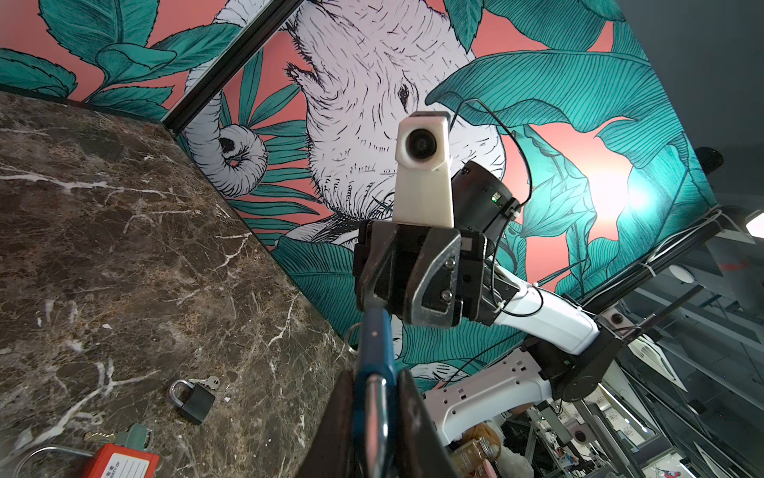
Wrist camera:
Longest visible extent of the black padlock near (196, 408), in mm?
51
